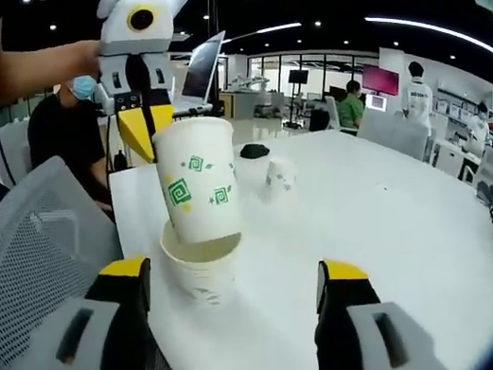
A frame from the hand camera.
The paper cup at pixel x=195, y=151 is at a depth of 13.4 cm.
Along its longest axis, the paper cup at pixel x=195, y=151 measures 8.6 cm.
The breadth of the paper cup at pixel x=195, y=151 is about 5.5 cm.
